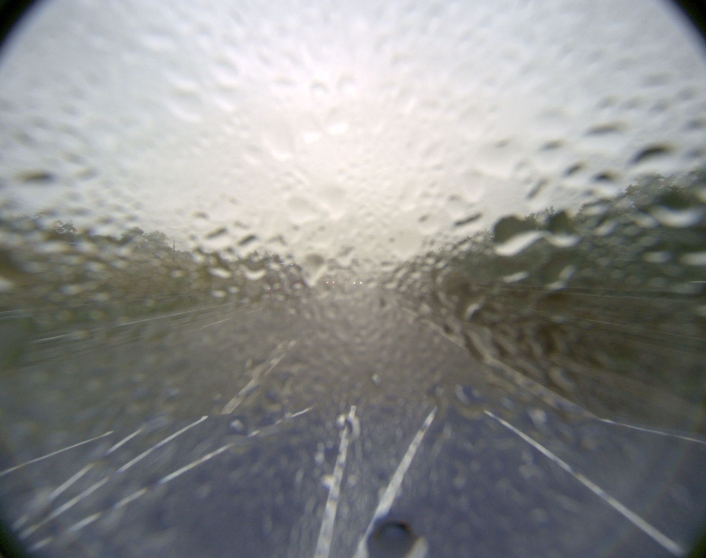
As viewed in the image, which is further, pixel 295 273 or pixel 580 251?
pixel 580 251

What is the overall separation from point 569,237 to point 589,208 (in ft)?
19.4

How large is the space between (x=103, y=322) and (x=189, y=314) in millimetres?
3464

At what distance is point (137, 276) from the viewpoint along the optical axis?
2048cm

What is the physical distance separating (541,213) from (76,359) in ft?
192

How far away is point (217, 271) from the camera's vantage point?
111 ft

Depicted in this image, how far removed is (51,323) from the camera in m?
10.1

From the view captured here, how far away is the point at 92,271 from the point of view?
17.5m

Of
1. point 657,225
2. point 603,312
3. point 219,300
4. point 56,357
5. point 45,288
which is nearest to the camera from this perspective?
point 603,312

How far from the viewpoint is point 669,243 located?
78.6 feet

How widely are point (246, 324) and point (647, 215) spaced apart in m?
40.8

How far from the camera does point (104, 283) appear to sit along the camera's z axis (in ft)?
54.8

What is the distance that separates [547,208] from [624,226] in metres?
14.5

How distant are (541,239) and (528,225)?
5354mm

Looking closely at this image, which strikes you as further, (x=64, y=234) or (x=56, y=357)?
(x=64, y=234)

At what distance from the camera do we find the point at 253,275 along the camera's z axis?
4362cm

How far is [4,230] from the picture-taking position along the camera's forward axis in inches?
2241

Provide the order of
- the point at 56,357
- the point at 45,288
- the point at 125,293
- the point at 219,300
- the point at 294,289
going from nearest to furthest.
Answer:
1. the point at 56,357
2. the point at 45,288
3. the point at 125,293
4. the point at 219,300
5. the point at 294,289

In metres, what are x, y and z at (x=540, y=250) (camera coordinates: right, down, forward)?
(29.18, -4.85, 38.84)

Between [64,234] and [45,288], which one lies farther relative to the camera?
[64,234]

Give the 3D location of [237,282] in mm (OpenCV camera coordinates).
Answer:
(-15984, 55, 33802)

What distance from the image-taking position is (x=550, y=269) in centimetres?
3599

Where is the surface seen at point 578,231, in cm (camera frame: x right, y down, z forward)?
(3060, -691, 3391)
